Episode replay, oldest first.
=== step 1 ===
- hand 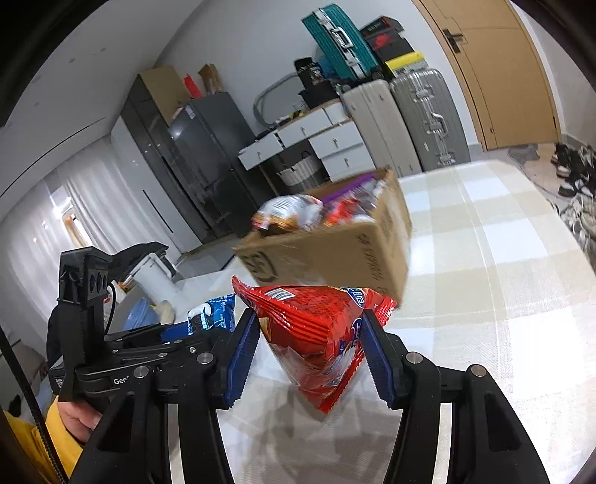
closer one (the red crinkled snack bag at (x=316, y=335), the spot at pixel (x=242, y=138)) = red crinkled snack bag at (x=316, y=335)
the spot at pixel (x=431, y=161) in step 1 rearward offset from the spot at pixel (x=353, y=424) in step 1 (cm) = 117.3
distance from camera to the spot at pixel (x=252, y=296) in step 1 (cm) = 12.0
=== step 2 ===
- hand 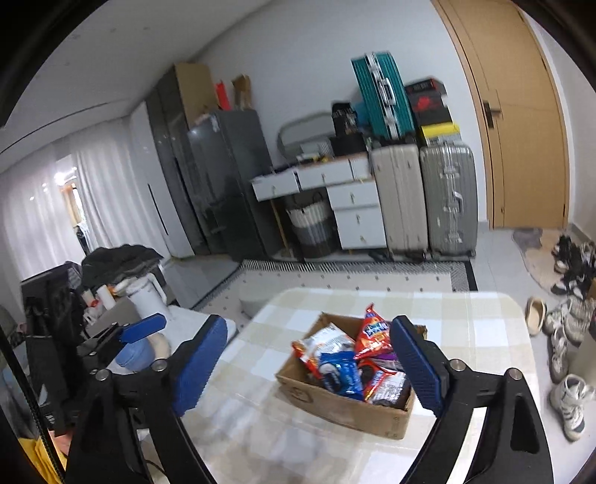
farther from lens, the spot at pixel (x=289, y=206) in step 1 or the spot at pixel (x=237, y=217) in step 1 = spot at pixel (x=237, y=217) in step 1
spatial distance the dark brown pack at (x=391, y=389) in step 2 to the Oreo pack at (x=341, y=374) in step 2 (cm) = 7.6
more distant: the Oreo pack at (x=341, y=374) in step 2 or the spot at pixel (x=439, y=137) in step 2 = spot at pixel (x=439, y=137) in step 2
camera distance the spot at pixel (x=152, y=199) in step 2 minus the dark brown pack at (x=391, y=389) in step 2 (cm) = 258.1
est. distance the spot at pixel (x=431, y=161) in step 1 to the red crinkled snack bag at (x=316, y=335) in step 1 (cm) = 165.8
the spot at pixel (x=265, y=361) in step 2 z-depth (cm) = 49.1
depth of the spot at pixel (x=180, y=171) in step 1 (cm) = 226.8
